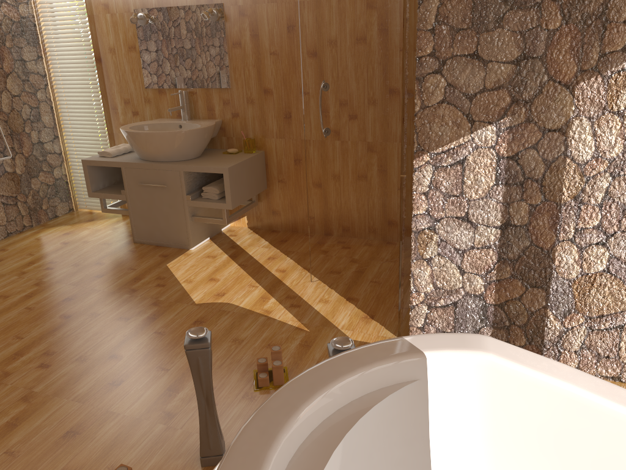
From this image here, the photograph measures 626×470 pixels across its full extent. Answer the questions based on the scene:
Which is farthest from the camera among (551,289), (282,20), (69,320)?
(282,20)

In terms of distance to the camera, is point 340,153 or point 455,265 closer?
point 455,265

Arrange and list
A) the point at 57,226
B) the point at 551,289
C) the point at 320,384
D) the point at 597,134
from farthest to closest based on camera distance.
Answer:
the point at 57,226, the point at 551,289, the point at 597,134, the point at 320,384

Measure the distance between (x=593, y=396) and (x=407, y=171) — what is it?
1192 millimetres

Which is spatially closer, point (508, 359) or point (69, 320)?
point (508, 359)

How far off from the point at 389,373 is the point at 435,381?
0.35ft

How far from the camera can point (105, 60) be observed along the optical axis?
3.92m

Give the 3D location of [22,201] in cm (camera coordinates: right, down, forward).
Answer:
(-215, -25, 401)

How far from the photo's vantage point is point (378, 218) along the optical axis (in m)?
3.08

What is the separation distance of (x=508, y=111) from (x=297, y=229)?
212 centimetres

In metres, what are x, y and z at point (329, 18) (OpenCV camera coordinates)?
(0.08, -1.03, 2.58)

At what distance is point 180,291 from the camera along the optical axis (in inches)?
118

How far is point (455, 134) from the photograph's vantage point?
77.7 inches

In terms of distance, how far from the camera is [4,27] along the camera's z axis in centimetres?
375

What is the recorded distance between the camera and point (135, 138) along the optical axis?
3418mm

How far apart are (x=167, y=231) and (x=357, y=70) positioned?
1673mm

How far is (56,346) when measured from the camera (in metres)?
2.51

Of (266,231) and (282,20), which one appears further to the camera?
(266,231)

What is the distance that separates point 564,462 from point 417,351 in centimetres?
37

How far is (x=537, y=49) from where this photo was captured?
1.79 meters

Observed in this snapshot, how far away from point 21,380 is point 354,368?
181cm

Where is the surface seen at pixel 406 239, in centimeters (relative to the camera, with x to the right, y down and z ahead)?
(38, 2, 218)

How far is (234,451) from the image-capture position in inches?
34.0
